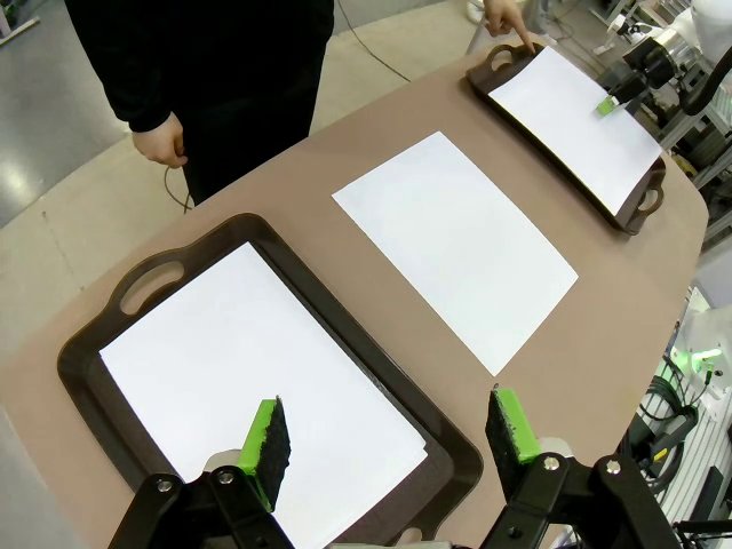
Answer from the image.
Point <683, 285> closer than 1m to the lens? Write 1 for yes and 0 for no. 1
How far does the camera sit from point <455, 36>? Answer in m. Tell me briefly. Somewhere near 2.105m.
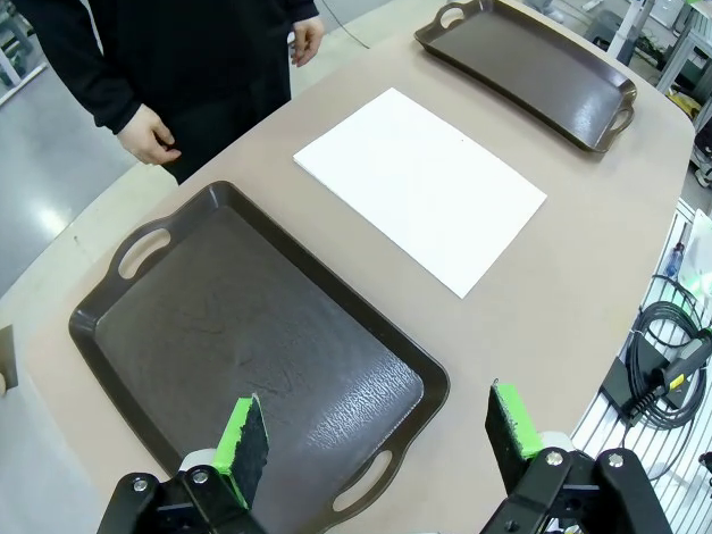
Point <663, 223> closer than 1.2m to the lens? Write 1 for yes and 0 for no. 1
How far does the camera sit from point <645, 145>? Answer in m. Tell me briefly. Somewhere near 0.604m.
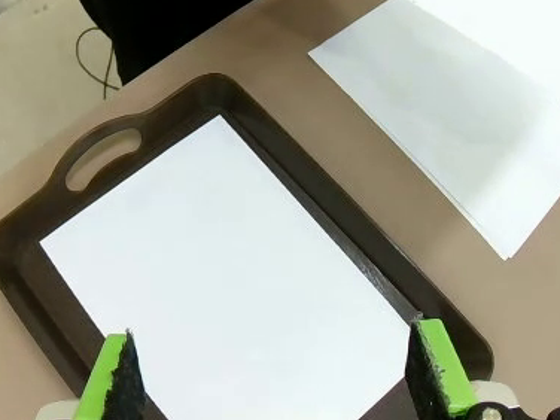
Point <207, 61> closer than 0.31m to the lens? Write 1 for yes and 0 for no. 0
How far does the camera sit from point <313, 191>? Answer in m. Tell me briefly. Somewhere near 0.496m.
